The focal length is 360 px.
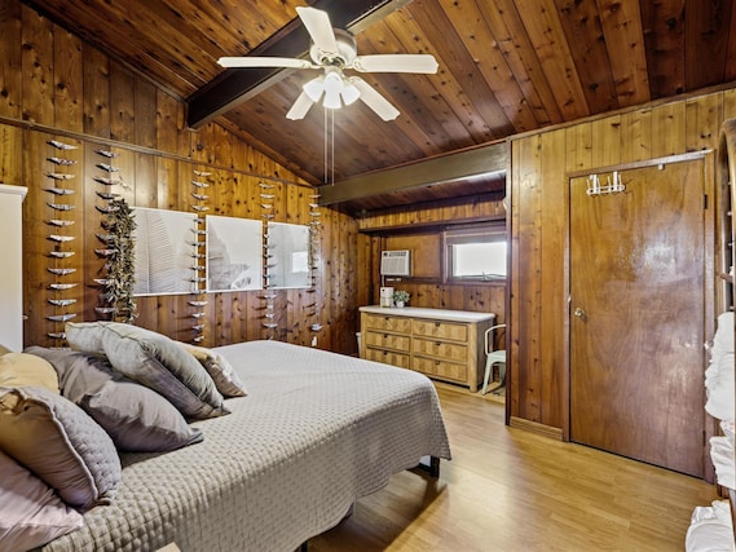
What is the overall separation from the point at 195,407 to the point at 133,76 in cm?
346

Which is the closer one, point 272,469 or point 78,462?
point 78,462

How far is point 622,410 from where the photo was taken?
8.36 feet

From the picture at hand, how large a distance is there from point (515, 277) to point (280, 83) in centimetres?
270

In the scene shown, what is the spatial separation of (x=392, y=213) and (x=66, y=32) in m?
3.72

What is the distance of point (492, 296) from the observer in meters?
4.44

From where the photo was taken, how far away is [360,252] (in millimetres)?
5646

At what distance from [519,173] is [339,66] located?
71.5 inches

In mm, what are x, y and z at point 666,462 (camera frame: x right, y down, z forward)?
(2010, 1250, 2376)

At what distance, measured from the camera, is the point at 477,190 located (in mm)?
4203

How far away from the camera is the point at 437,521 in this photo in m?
1.90

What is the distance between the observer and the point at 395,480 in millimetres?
2287

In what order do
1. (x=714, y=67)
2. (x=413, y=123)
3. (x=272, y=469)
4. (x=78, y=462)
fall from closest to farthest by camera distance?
1. (x=78, y=462)
2. (x=272, y=469)
3. (x=714, y=67)
4. (x=413, y=123)

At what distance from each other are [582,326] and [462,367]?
1.58 metres

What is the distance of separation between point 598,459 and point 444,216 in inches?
118

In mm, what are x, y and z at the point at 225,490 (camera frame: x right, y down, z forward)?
(-469, 711, 1213)

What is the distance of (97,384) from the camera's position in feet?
4.47

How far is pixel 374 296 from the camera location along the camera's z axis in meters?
5.78

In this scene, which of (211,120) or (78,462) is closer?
(78,462)

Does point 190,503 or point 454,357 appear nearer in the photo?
point 190,503

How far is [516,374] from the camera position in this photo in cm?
309

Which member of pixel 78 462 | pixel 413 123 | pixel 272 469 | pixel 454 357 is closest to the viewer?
pixel 78 462

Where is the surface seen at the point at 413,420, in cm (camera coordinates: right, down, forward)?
(26, 82, 204)
